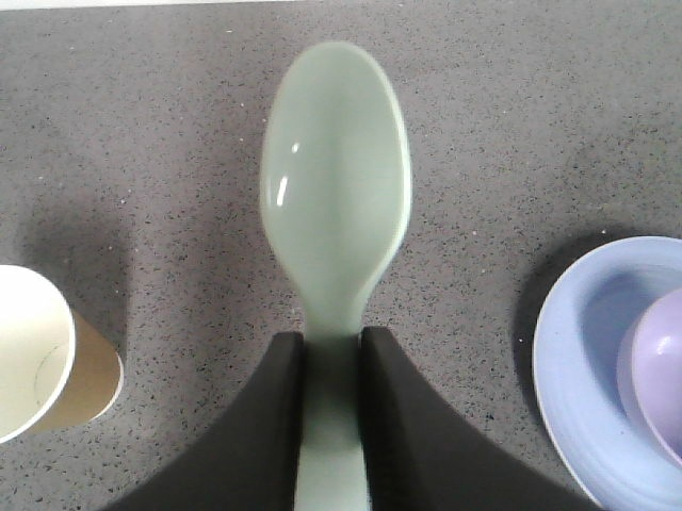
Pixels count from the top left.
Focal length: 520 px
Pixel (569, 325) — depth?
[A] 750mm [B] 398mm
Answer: B
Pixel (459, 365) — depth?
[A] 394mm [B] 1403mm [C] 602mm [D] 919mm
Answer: A
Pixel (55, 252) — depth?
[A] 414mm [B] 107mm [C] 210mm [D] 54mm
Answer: A
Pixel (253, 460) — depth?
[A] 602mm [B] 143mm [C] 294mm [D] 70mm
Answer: D
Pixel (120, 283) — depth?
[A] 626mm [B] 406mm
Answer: B
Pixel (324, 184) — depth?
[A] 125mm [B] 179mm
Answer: A
